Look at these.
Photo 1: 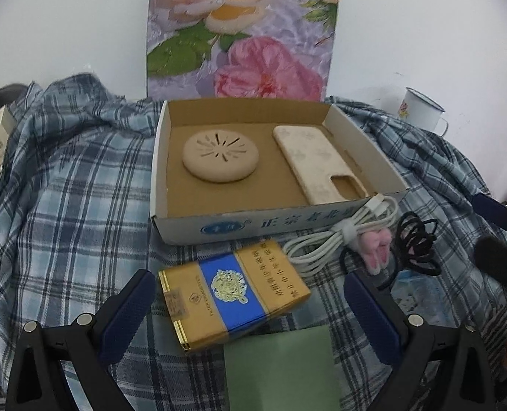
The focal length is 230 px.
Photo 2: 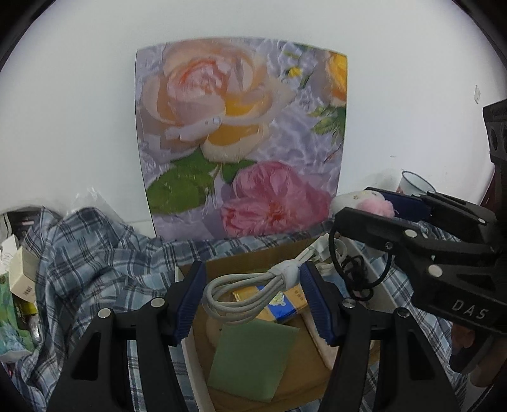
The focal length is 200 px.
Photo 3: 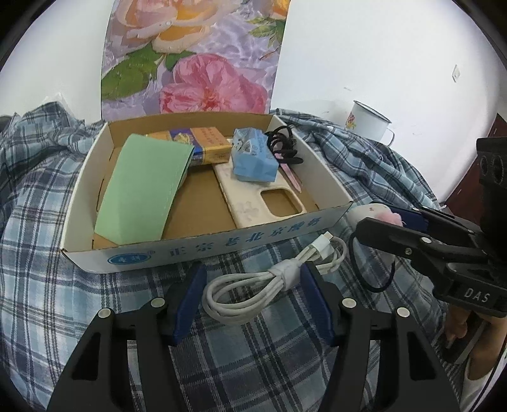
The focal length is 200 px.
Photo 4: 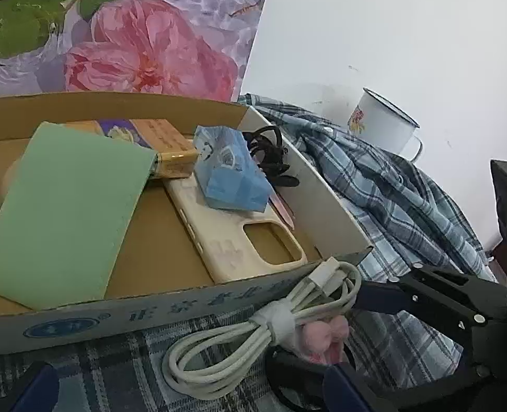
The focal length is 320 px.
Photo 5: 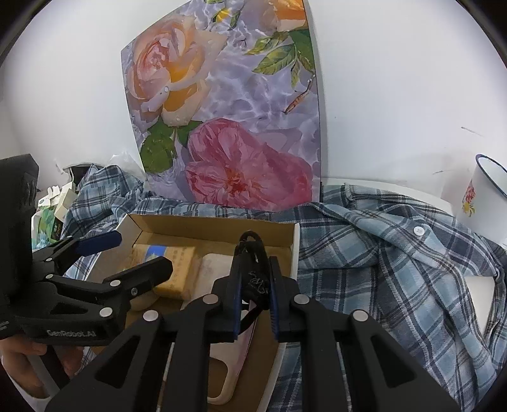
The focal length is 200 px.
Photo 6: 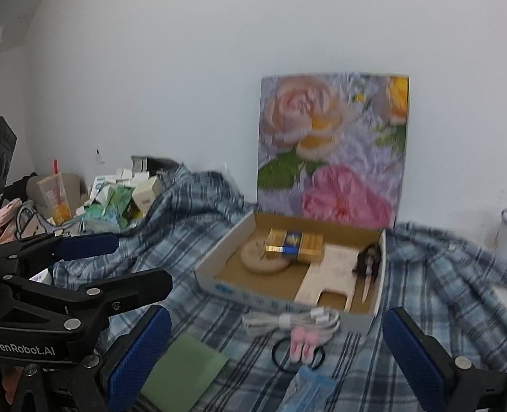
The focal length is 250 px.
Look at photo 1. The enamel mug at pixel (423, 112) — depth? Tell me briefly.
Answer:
Around 33.8 cm.
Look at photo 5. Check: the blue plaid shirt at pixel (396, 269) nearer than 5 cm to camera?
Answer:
No.
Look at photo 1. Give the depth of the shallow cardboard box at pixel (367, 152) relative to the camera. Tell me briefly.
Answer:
The camera is 24.8 cm from the shallow cardboard box at pixel (367, 152).
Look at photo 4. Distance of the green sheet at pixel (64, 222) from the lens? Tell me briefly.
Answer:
Its depth is about 13.1 cm.
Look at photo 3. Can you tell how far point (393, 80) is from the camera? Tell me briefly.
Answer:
Depth: 36.7 cm.
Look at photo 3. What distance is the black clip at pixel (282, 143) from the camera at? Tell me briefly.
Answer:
Maybe 23.4 cm.
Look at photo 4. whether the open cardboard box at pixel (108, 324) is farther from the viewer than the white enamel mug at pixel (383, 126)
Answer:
No.
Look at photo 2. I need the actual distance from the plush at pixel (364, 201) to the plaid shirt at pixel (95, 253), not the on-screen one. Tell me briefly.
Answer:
It's about 31.9 cm.
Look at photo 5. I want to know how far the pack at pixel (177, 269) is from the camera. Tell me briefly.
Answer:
Estimated at 16.3 cm.
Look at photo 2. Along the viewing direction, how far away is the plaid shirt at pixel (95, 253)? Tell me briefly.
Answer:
I'd estimate 20.7 cm.
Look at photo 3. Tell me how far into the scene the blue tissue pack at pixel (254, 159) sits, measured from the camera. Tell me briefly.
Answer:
Roughly 17.1 cm from the viewpoint.
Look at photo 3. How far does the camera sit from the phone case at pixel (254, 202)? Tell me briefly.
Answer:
Roughly 17.4 cm from the viewpoint.
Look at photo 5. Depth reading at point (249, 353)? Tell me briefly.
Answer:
12.6 cm or so.
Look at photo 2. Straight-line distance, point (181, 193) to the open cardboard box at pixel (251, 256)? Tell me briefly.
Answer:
Around 12.7 cm, point to point.
